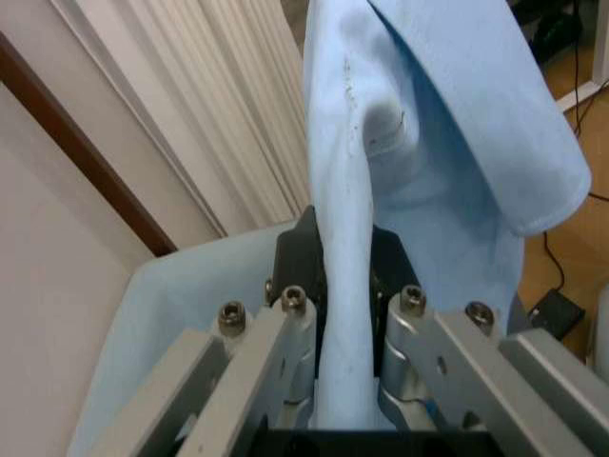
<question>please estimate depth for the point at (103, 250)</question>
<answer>68.7cm</answer>
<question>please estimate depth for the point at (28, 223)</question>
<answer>55.2cm</answer>
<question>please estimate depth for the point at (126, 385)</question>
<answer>52.3cm</answer>
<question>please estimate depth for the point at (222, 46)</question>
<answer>96.3cm</answer>
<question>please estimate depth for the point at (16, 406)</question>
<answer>43.7cm</answer>
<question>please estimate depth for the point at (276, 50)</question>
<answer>104.0cm</answer>
